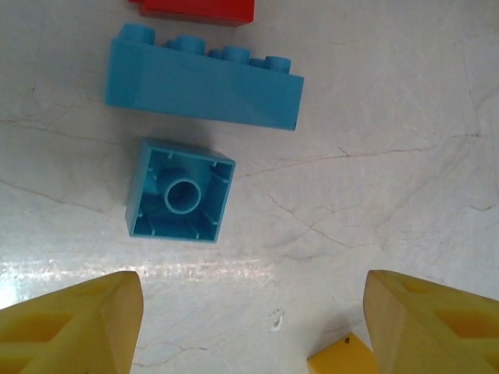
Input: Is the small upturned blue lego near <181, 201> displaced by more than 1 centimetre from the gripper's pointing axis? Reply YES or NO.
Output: YES
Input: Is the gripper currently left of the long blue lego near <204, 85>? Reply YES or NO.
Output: NO
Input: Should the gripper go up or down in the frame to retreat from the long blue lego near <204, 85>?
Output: Down
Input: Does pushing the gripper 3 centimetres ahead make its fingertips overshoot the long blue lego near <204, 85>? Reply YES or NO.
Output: NO
